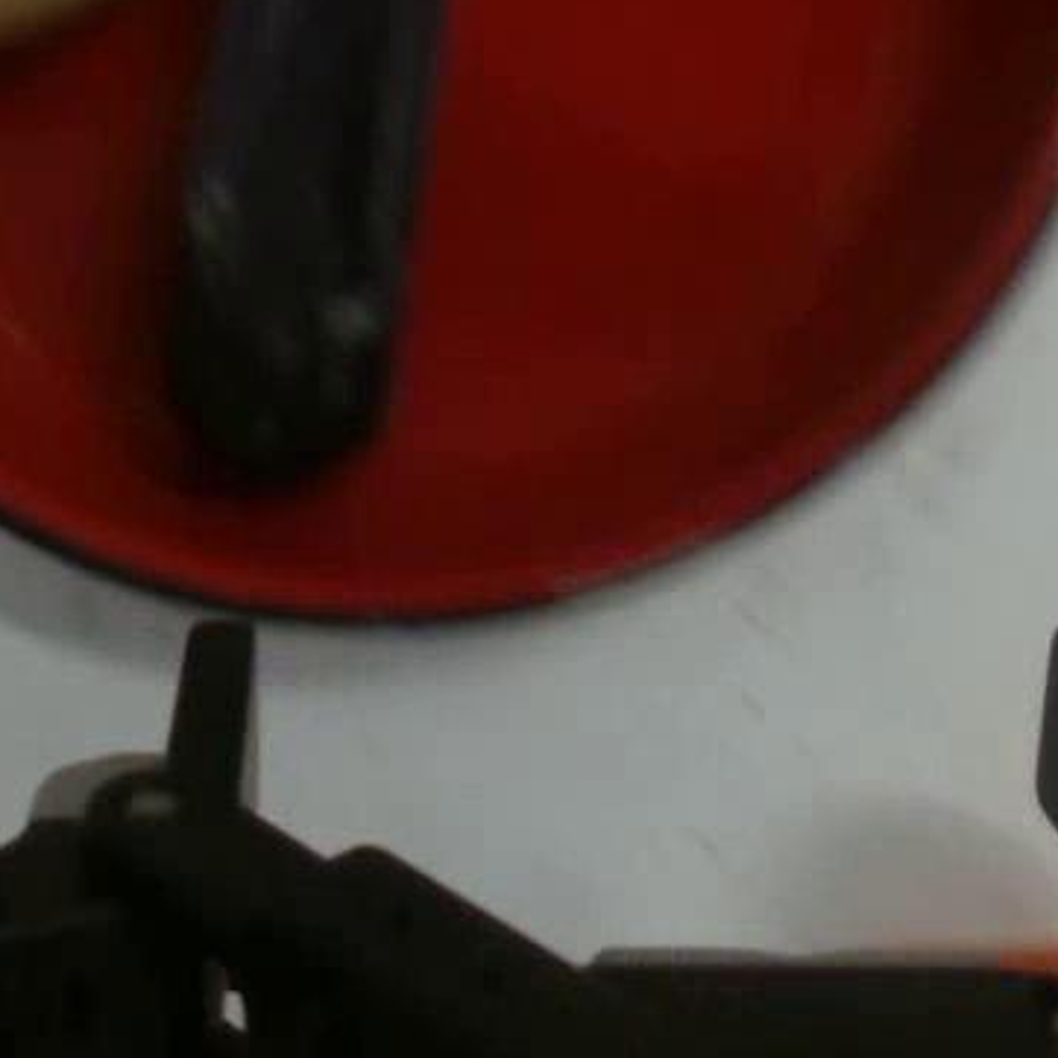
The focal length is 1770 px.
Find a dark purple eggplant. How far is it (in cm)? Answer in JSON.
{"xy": [315, 124], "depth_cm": 29.0}
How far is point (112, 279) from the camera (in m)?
0.323
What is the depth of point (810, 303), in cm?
30.3
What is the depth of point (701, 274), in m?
0.312
